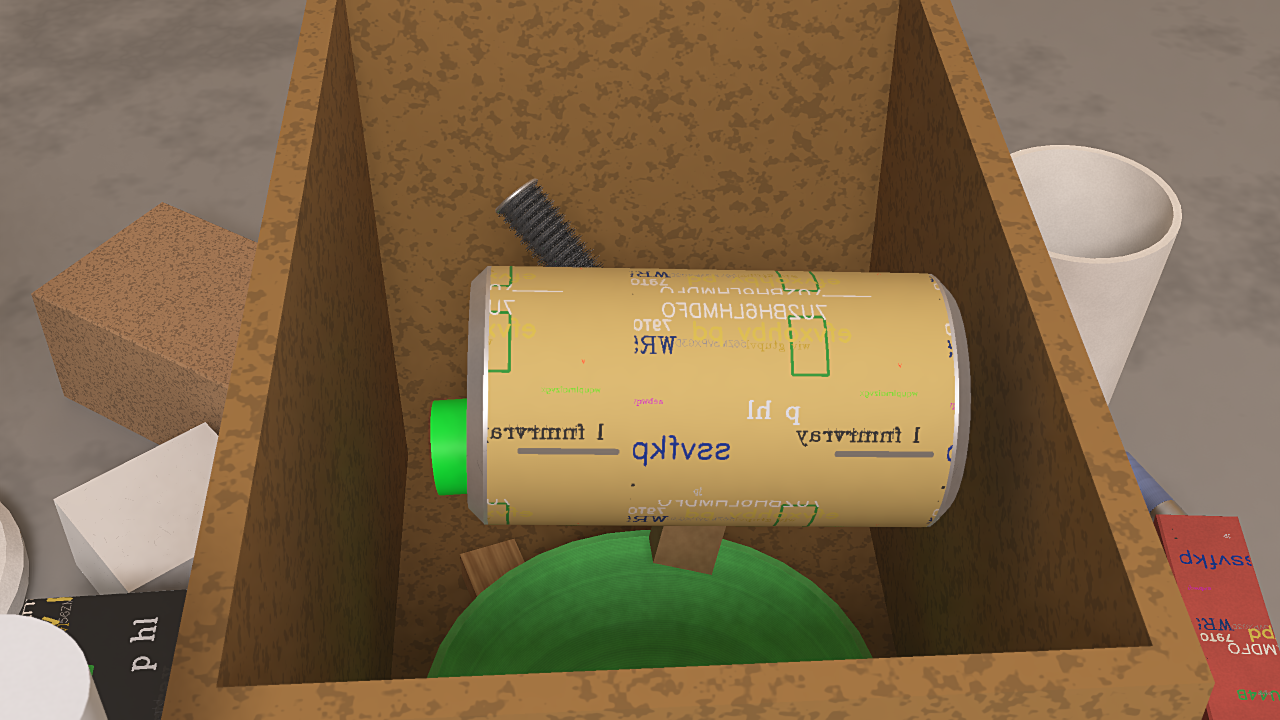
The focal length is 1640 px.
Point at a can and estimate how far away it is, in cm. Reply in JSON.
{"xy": [714, 397], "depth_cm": 38.9}
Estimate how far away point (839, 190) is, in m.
0.590
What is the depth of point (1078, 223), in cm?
65.0
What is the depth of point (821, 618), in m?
0.557
